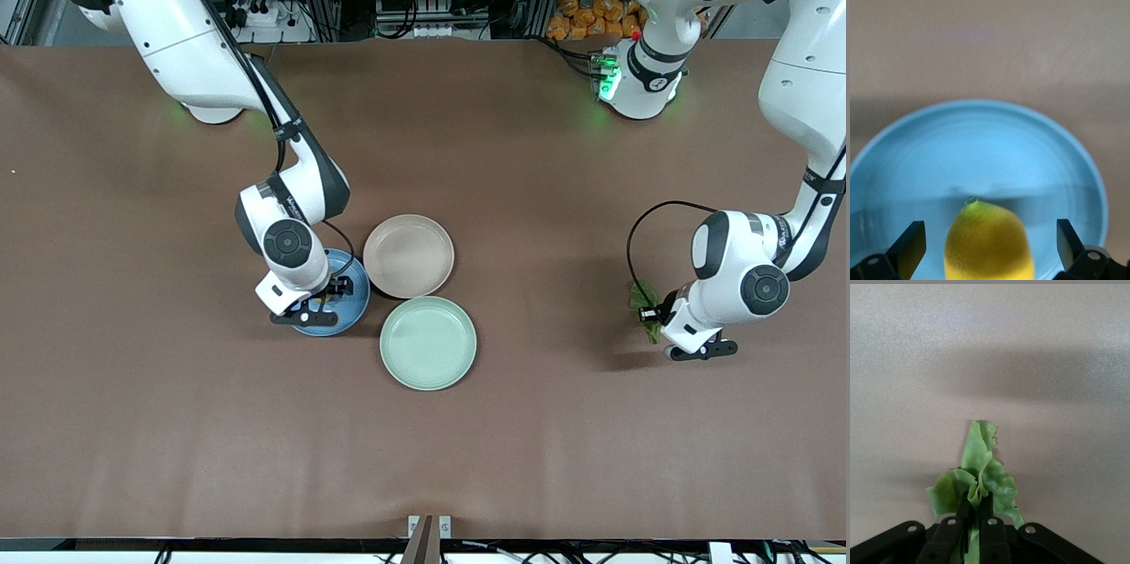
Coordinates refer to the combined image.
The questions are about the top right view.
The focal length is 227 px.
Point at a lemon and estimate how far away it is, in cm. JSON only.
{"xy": [986, 242], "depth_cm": 13.9}
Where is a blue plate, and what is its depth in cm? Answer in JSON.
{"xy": [993, 152], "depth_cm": 17.9}
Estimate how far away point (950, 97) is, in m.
0.177
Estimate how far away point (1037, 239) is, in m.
0.199
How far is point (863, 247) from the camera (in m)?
0.176
